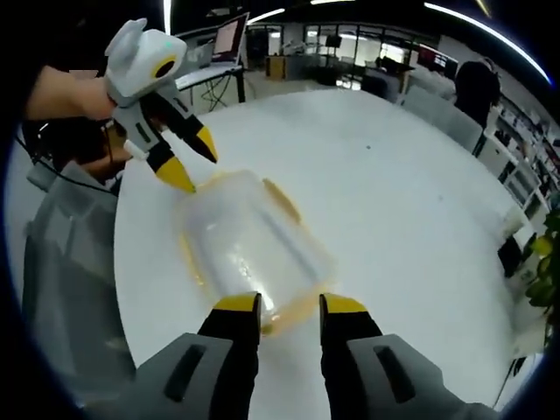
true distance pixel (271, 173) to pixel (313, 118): 28.9 centimeters
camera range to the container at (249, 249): 23.1 centimeters
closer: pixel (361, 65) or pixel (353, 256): pixel (353, 256)
